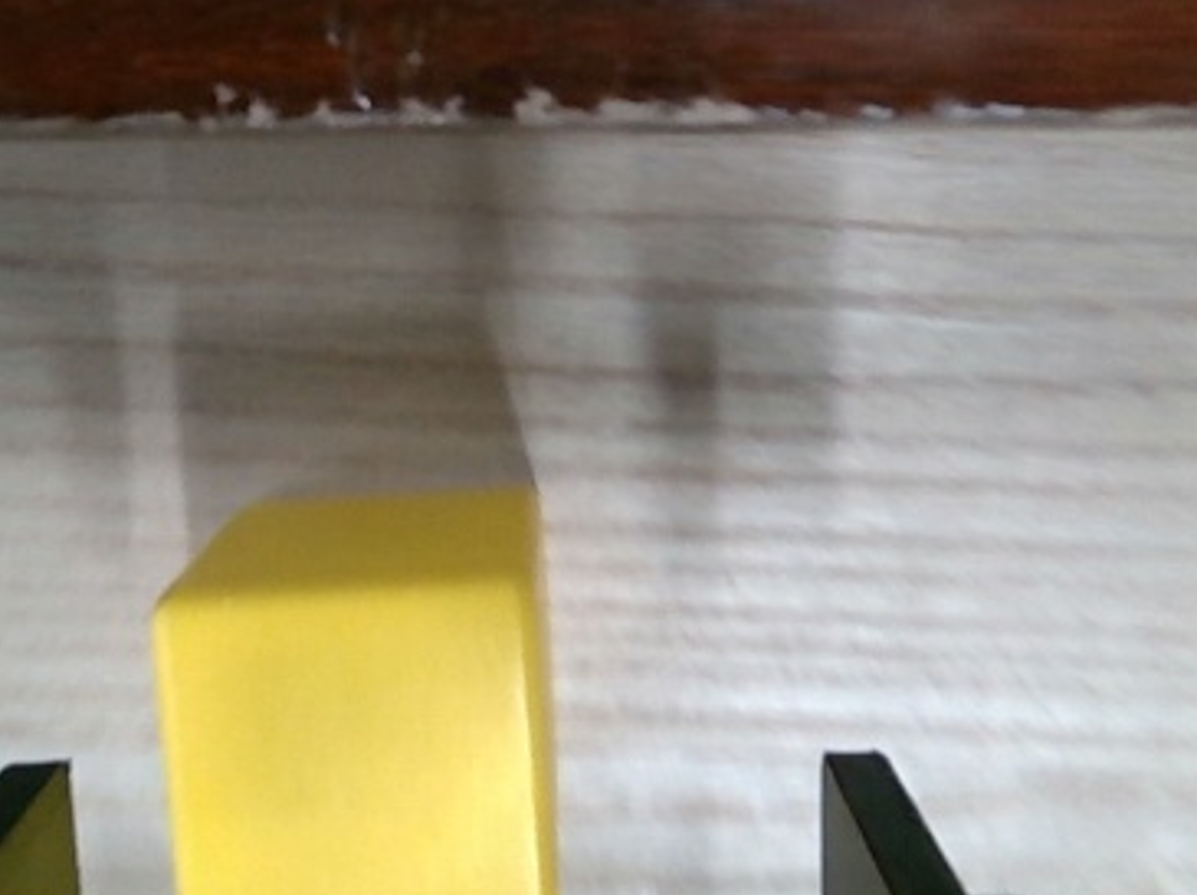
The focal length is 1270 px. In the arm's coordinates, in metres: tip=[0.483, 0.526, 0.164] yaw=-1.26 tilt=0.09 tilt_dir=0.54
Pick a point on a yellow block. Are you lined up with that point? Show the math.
Yellow block: at (355, 722)
Spot straight below the gripper: (449, 778)
Offset right in the image ≈ -0.009 m
Offset up in the image ≈ 0.014 m
Image right, in the arm's axes = (cos(yaw), sin(yaw)) = (cos(-1.26), sin(-1.26)) = (0.306, -0.952)
Image up, in the arm's axes = (-sin(yaw), cos(yaw)) = (0.952, 0.306)
Move = offset right · image right + offset up · image up = -0.009 · (0.306, -0.952) + 0.014 · (0.952, 0.306) = (0.011, 0.013) m
Goal = tip + move = (0.483, 0.526) + (0.011, 0.013) = (0.494, 0.539) m
Length of the move = √(0.011² + 0.013²) = 0.017 m
Lined up (within 0.02 m)? 0.017 < 0.02, so yes
